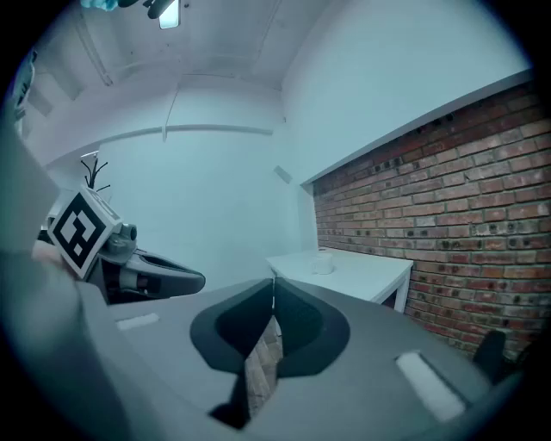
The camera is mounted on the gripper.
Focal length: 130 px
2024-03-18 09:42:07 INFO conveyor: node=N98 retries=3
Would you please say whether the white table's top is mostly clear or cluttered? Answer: Mostly clear
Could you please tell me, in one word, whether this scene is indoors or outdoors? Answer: Indoors
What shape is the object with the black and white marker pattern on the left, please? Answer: It is shaped like a cube.
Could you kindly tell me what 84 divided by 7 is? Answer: 84 divided by 7 is 12.
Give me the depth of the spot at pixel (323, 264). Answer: Approximately 0.588 m
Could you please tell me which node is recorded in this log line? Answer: The node recorded in the log line is N98.
